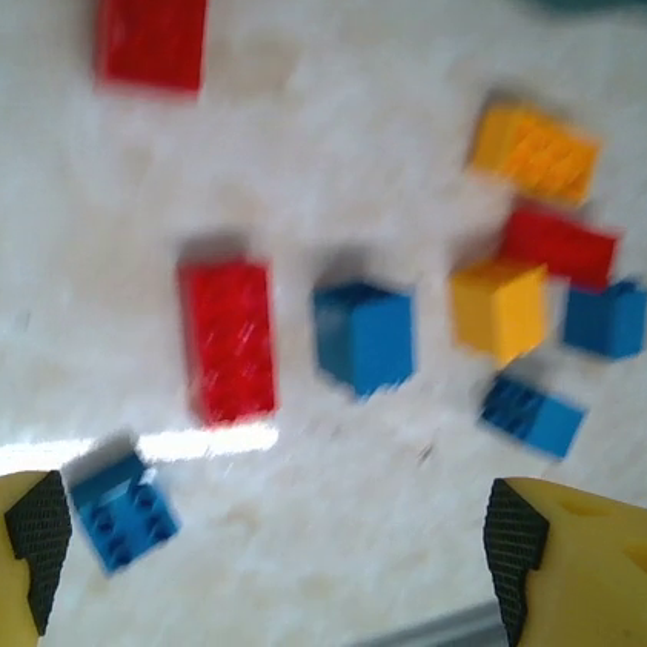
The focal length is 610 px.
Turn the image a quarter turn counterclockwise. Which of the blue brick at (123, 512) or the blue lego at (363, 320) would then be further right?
the blue brick
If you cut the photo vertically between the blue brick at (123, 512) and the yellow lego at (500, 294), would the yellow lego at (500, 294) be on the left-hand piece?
no
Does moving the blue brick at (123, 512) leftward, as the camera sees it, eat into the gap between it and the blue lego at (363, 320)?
no
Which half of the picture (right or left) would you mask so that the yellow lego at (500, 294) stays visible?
left
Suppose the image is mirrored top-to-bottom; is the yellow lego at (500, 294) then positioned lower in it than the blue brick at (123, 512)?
yes
